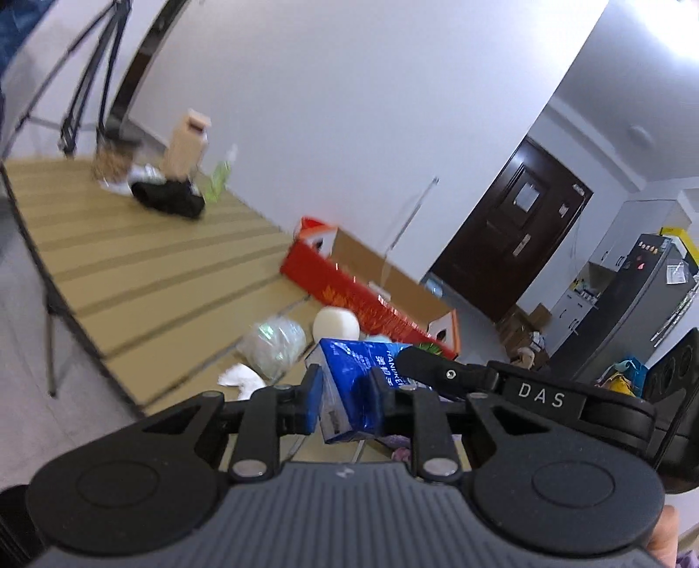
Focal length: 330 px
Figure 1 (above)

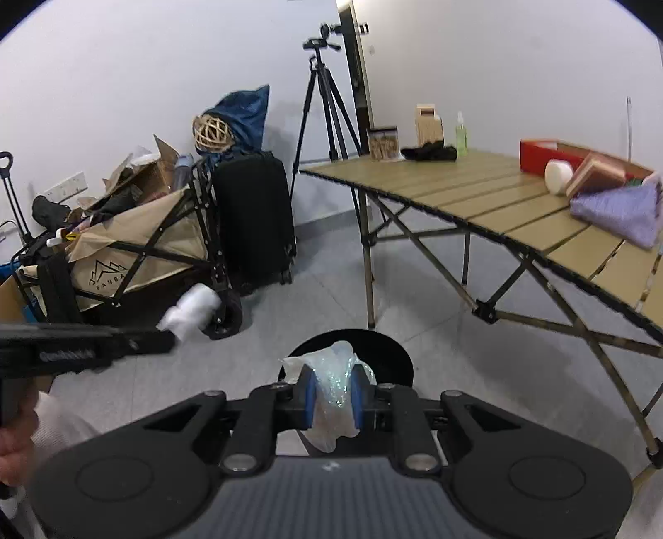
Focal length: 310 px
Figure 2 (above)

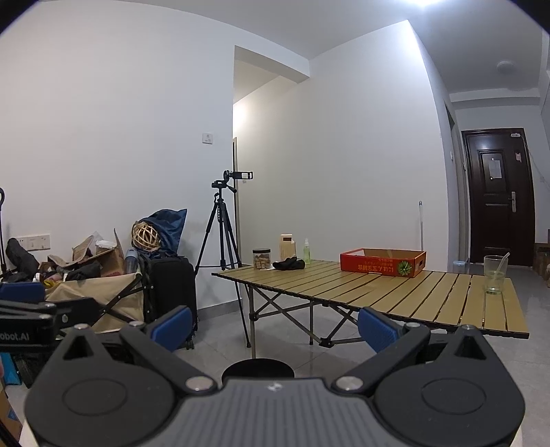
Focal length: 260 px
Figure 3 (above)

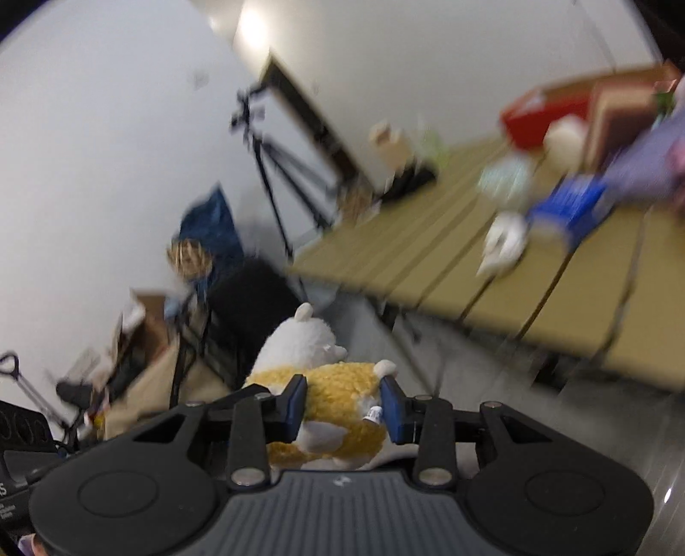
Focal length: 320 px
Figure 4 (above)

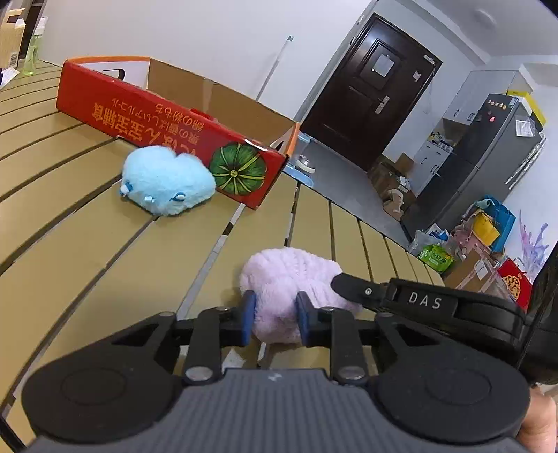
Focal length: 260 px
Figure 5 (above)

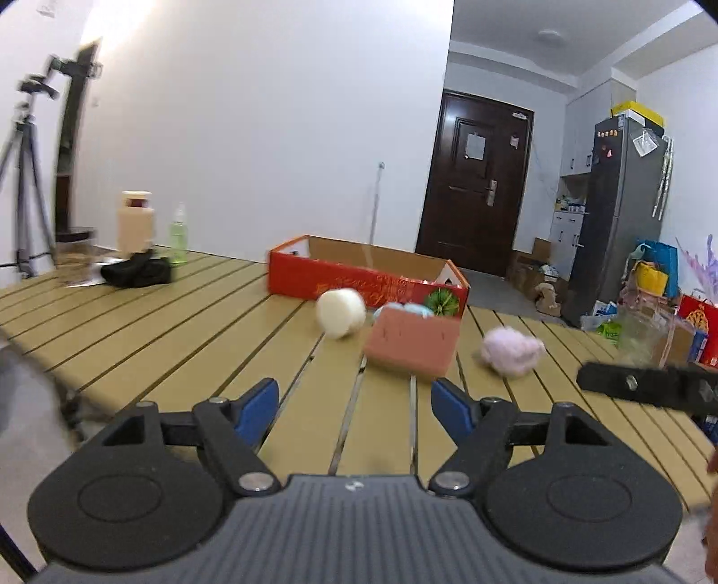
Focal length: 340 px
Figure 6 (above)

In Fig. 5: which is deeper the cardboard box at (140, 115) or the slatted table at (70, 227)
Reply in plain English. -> I'd go with the cardboard box.
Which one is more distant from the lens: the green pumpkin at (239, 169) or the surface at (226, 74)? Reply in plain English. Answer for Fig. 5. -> The surface at (226, 74) sits farther back.
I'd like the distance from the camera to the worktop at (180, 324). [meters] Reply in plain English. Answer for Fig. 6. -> It's 0.39m away.
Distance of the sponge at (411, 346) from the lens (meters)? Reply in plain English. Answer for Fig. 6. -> It's roughly 0.36m from the lens.
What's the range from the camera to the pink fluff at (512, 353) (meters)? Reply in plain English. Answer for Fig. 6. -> 0.38m, roughly.
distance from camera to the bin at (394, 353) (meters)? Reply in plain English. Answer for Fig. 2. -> 0.52m, roughly.
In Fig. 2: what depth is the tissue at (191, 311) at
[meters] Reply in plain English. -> That's 0.22m.
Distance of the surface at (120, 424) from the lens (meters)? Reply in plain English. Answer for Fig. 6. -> Its depth is about 0.07m.
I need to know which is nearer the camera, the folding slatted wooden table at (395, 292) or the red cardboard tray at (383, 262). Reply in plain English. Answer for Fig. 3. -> Pretty sure it's the folding slatted wooden table.
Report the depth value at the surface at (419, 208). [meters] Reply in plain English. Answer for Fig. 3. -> Around 1.88m.
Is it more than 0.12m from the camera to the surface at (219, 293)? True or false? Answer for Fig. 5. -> True.
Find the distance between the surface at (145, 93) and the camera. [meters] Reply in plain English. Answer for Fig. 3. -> Close to 1.43m.
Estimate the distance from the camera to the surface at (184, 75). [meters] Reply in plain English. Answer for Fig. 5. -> About 0.40m.
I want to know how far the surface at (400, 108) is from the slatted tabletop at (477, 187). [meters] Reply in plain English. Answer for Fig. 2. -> That's roughly 2.65m.
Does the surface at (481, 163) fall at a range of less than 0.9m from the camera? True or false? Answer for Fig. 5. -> False.
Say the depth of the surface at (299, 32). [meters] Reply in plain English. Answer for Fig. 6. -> Roughly 1.47m.
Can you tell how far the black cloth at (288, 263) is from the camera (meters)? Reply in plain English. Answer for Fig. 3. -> Its depth is about 1.16m.
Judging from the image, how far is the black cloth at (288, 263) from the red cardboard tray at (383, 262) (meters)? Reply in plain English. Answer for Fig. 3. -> Roughly 0.43m.
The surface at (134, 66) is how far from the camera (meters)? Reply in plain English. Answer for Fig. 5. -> Somewhere near 0.35m.
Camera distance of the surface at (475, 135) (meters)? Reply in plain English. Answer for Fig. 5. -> The surface at (475, 135) sits about 1.78m away.
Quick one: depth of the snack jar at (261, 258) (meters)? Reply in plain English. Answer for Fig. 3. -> The snack jar at (261, 258) sits about 1.21m away.
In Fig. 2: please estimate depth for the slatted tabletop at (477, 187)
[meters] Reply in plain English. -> Close to 0.47m.
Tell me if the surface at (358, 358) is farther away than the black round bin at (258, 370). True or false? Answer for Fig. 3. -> True.
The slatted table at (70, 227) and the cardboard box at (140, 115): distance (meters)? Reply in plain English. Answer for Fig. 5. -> That's roughly 0.15m.
